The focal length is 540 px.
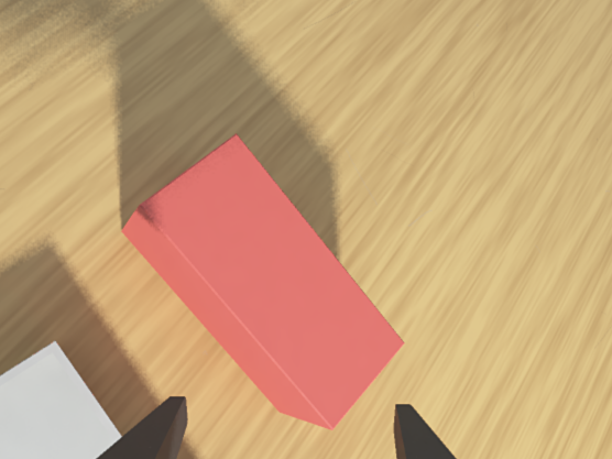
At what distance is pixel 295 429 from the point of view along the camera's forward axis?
25.5 centimetres

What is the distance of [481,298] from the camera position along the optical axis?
315 millimetres

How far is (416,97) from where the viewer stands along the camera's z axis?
32.0cm

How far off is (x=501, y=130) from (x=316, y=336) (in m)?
0.212

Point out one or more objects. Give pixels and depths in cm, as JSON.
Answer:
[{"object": "block", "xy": [264, 285], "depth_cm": 20.2}]

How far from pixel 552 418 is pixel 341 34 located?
10.14 inches

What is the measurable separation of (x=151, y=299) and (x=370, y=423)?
124 millimetres

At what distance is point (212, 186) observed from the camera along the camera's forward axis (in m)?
0.200

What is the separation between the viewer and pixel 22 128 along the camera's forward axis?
0.228m

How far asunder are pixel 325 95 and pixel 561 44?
0.676 ft

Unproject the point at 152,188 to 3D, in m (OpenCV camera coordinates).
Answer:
(-0.069, -0.018, 0.246)

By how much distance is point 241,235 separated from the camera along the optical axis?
0.202 metres

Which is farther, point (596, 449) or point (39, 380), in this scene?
point (596, 449)

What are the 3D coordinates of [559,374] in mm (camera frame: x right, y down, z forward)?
(156, 89, 330)

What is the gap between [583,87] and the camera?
1.273ft

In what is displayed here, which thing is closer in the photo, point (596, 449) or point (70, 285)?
point (70, 285)

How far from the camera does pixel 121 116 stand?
0.246 m
